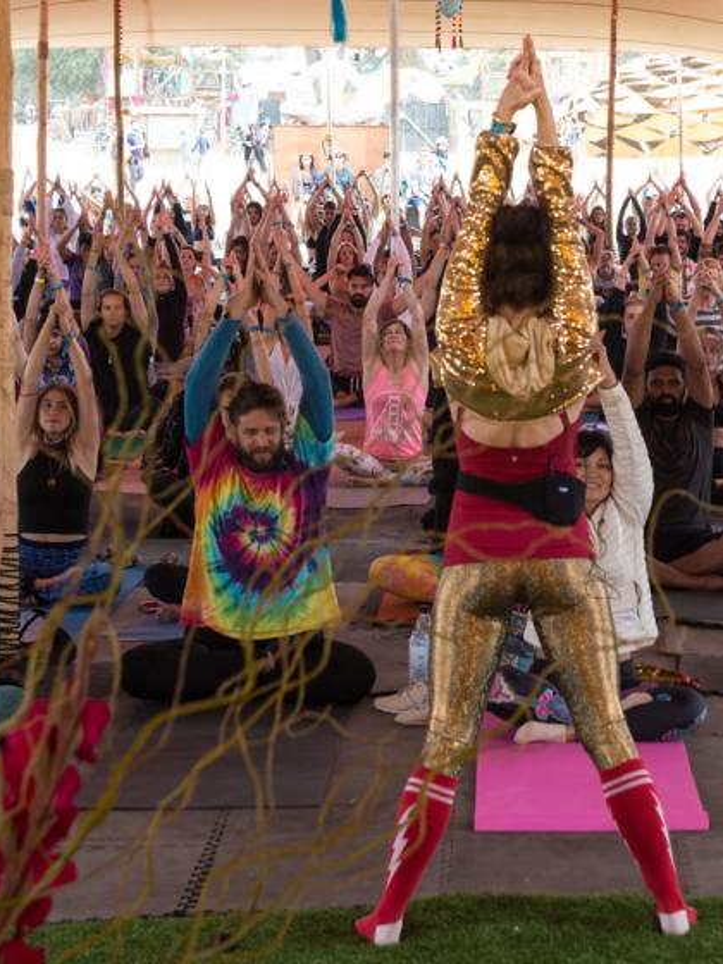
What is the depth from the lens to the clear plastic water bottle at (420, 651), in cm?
549.6
